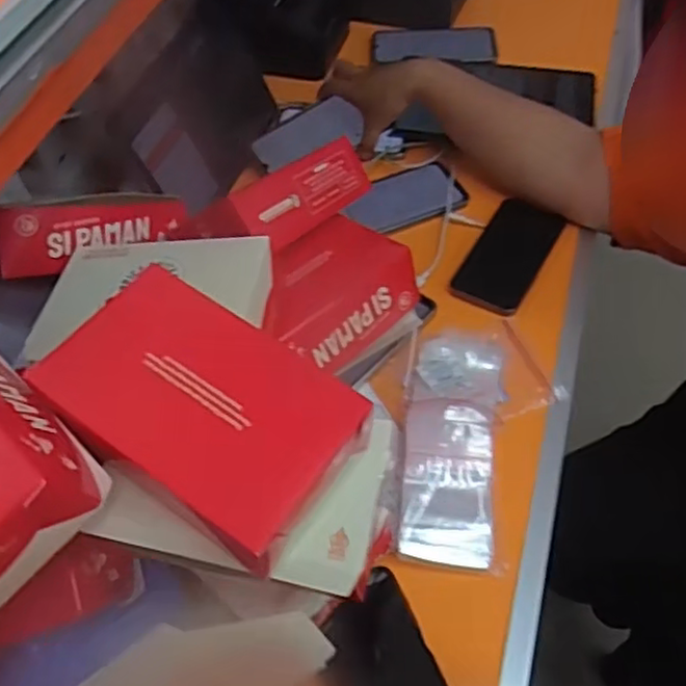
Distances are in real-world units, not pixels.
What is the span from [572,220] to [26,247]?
53.2 centimetres

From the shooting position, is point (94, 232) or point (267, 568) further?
point (94, 232)

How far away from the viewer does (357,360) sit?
2.077 ft

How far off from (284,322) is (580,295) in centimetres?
30.6

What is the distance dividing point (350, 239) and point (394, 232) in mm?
106

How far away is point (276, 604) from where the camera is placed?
18.53 inches

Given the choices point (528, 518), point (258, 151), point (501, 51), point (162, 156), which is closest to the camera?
point (528, 518)

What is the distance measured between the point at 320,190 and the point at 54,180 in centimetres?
32.9

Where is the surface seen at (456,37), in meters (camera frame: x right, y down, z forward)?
(0.155, -0.415, 0.954)

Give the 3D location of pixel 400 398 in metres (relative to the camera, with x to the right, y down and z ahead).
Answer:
(0.052, 0.050, 0.629)

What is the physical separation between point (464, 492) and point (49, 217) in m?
0.413

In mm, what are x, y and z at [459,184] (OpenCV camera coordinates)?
(131, -177, 784)

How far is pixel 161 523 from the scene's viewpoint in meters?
0.426

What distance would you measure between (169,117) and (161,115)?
1.1cm

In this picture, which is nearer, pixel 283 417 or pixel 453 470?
pixel 283 417

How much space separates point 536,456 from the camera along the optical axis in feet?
1.964

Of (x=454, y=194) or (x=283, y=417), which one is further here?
(x=454, y=194)

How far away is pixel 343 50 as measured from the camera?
96.9 centimetres

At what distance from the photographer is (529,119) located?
0.731m

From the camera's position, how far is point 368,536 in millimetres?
439

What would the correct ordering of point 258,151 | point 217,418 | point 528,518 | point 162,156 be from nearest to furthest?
1. point 217,418
2. point 528,518
3. point 162,156
4. point 258,151

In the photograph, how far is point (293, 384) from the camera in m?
0.410

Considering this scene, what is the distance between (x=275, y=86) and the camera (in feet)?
2.883
